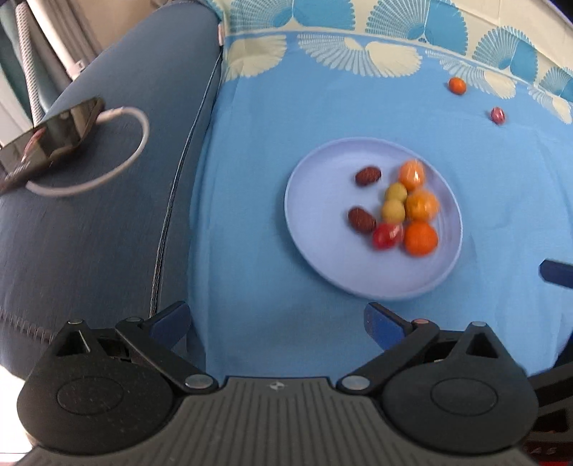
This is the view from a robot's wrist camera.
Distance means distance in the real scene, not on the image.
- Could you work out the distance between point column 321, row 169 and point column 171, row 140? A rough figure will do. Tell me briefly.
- Best guess: 180mm.
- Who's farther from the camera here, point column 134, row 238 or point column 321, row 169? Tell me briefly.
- Farther: point column 321, row 169
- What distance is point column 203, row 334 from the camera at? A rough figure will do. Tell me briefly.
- Estimated at 229mm.
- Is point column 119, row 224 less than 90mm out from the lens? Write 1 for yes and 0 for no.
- 0
